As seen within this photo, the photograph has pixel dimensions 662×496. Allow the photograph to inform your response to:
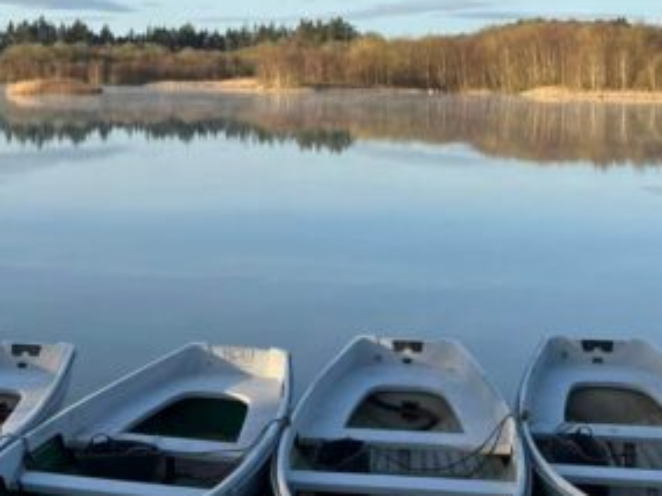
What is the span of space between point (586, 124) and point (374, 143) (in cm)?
1114

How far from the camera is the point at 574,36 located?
71.0 m

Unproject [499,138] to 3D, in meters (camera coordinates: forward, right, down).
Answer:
(29.78, 4.28, -2.80)

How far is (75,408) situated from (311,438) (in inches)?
44.9

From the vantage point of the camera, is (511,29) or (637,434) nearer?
(637,434)

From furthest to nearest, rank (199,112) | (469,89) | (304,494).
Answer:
(469,89)
(199,112)
(304,494)

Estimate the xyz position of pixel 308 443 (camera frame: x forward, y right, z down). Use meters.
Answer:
(5.63, -0.11, 0.94)

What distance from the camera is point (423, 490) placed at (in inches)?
193

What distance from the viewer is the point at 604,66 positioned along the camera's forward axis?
66.0 m

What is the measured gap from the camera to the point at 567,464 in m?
5.48

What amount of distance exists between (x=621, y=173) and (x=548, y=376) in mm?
14976

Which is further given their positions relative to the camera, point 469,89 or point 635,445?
point 469,89

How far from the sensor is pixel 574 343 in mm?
7195

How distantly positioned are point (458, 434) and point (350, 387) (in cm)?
87

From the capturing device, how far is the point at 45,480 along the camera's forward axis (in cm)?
484

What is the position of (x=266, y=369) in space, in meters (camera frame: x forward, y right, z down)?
(6.70, -0.37, 0.70)

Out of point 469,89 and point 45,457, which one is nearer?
point 45,457

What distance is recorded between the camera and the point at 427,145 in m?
27.1

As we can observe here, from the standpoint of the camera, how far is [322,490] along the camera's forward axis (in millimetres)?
4999

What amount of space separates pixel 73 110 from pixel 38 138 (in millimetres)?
15390

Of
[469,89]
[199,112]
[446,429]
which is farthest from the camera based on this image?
[469,89]

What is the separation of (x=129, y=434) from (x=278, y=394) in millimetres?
971

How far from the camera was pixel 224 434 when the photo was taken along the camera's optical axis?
20.4ft
